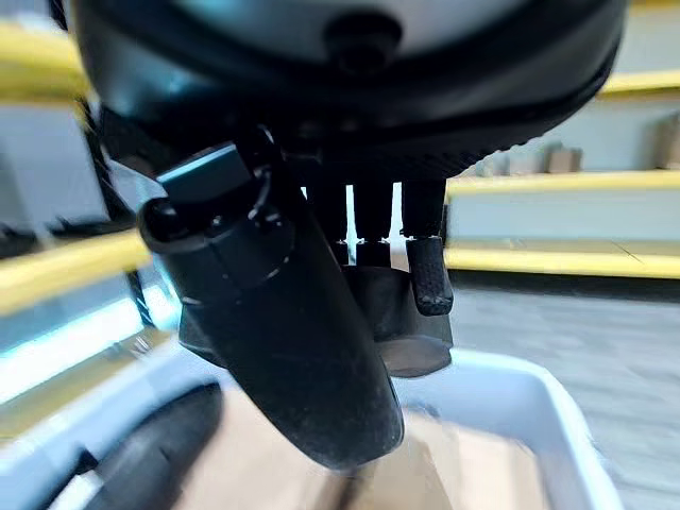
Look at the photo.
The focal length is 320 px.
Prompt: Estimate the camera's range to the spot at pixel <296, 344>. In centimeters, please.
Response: Somewhere near 6.7 centimeters.

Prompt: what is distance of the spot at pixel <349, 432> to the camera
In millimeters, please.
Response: Its depth is about 77 millimeters.

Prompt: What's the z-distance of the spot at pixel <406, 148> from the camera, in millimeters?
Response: Around 66 millimeters.

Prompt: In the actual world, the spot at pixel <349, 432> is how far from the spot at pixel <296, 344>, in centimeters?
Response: My estimate is 2.8 centimeters.

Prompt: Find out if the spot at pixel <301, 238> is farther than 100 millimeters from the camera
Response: No

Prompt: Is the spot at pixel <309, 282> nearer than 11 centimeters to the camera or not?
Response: Yes

